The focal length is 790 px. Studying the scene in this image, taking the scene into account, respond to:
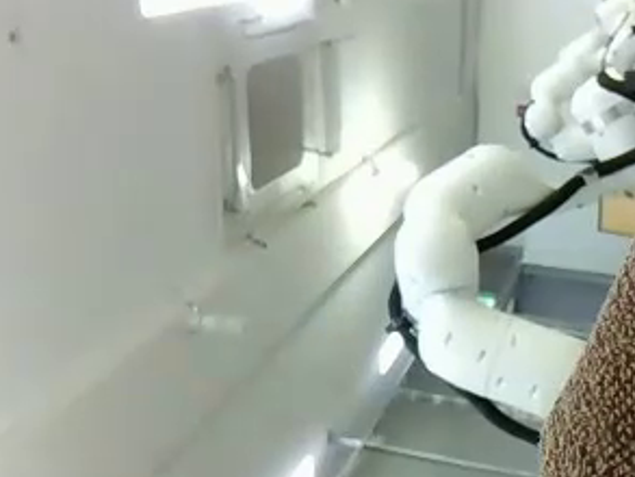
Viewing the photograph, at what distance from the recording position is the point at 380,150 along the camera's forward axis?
4.380 meters

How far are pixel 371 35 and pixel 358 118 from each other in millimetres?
469

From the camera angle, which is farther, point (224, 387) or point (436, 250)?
point (224, 387)

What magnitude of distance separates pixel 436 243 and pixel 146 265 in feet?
5.707

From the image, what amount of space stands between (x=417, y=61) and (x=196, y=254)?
2.501 m

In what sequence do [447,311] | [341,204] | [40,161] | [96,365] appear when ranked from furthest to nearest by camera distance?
[341,204], [96,365], [40,161], [447,311]

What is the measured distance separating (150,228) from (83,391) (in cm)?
57.8

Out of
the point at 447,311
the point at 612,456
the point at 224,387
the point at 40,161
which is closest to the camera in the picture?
the point at 612,456

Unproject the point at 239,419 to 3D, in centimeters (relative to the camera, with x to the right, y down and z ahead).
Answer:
(-33.8, 75.2, 325.3)

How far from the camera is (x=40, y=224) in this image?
210.2 centimetres

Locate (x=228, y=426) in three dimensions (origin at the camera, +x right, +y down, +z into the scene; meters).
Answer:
(-0.374, 0.759, 3.163)

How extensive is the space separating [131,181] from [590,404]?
8.018 ft

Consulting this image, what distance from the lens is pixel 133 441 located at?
2593 millimetres

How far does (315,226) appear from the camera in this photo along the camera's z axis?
3.754 metres

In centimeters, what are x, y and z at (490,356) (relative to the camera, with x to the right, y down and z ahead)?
(20.6, 14.1, 92.2)

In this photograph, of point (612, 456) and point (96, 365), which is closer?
point (612, 456)

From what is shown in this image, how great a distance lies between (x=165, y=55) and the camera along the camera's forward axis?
2554 millimetres

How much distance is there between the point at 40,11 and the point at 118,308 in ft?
3.158

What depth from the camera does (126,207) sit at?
2.457 metres

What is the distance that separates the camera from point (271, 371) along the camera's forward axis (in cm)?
346.9

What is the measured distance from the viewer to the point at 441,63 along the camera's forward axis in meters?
5.225

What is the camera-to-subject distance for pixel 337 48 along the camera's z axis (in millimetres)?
3741
